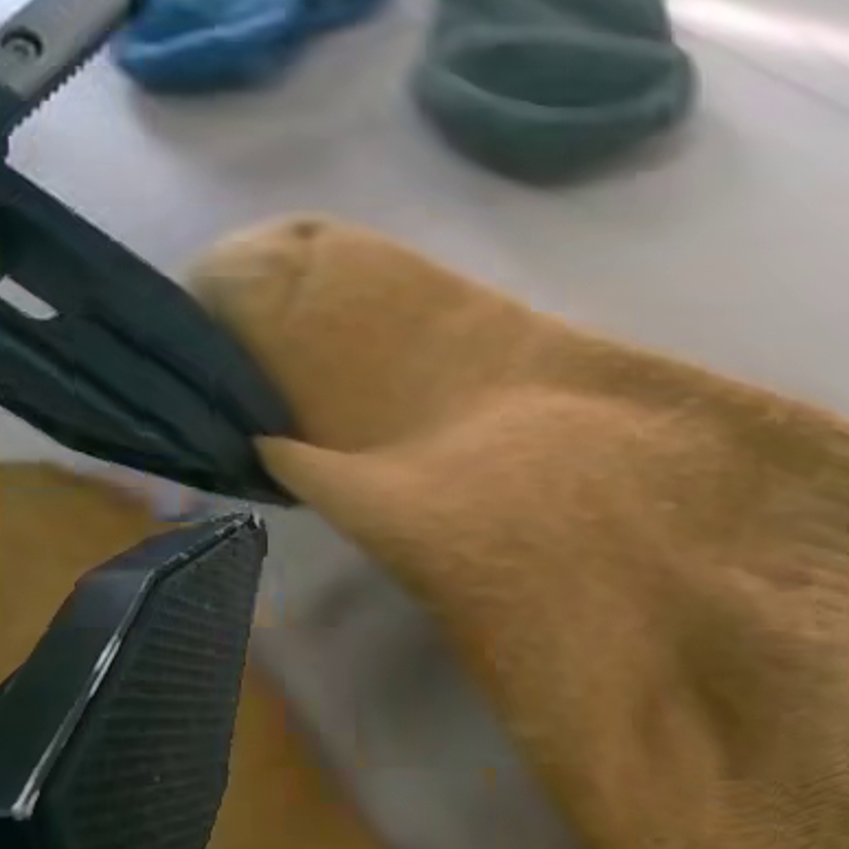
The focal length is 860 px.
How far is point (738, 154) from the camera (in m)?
0.24
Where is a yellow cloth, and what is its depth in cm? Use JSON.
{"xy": [624, 527], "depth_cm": 13.9}
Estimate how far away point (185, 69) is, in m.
0.25
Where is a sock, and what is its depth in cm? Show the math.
Position in the image: (551, 66)
Endpoints: (426, 53), (683, 53)
Apparent size = 683 − 426 = 257 px
Actual size ≈ 7.7 cm
Depth = focal length × actual size ÷ apparent size = 860 × 7.7 ÷ 257 = 25.8 cm
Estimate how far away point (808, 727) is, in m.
0.12
